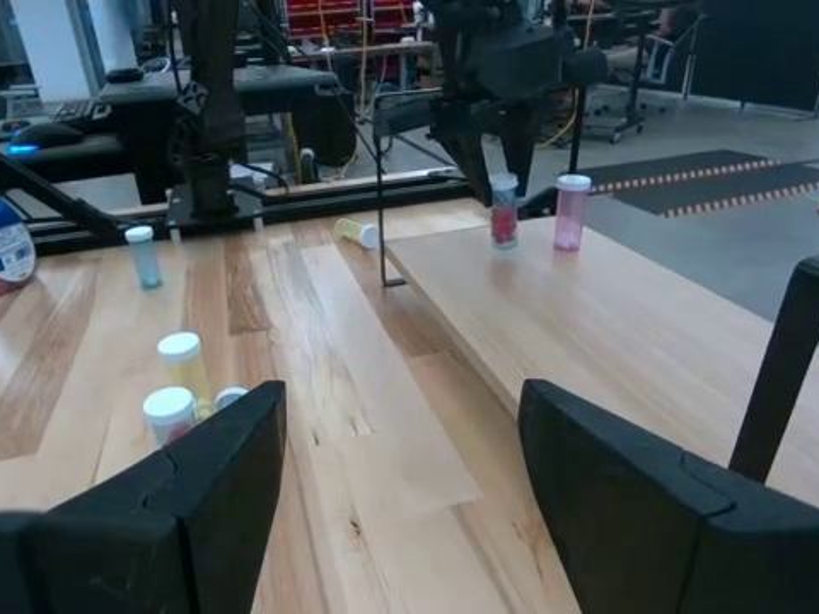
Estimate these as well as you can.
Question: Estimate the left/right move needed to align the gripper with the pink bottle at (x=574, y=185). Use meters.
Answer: right by 0.173 m

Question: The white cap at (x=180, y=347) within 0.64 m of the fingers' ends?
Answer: yes

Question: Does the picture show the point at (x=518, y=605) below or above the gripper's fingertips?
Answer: below

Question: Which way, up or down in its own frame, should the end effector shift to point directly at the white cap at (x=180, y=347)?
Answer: down

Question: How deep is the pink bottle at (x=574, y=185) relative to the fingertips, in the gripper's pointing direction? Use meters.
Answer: 0.371 m

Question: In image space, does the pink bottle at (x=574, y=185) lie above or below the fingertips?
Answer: above

